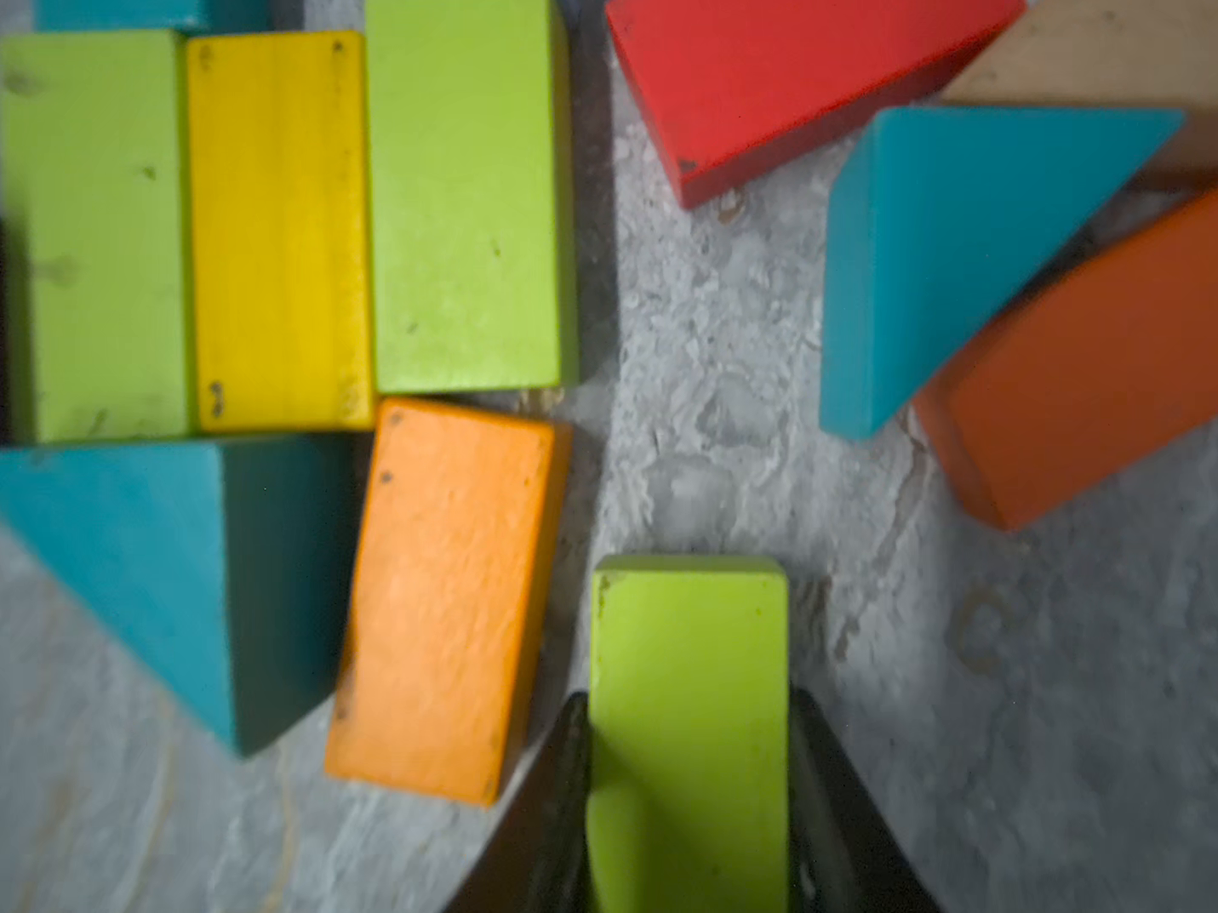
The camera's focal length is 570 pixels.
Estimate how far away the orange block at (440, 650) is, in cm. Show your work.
True size ≈ 5.7 cm
Opposite edges: (419, 791), (478, 410)
Size in the image = √((478 - 419)² + (791 - 410)²) = 386 px
Depth = focal length · true size / size in the image = 570 · 5.7 / 386 = 8.4 cm
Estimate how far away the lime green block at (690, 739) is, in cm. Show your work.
True size ≈ 2.8 cm
Opposite edges: (593, 739), (786, 739)
Size in the image = 786 - 593 = 193 px
Depth = focal length · true size / size in the image = 570 · 2.8 / 193 = 8.3 cm
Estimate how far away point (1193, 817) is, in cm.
10.3
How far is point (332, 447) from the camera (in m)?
0.096
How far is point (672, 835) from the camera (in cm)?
8.2
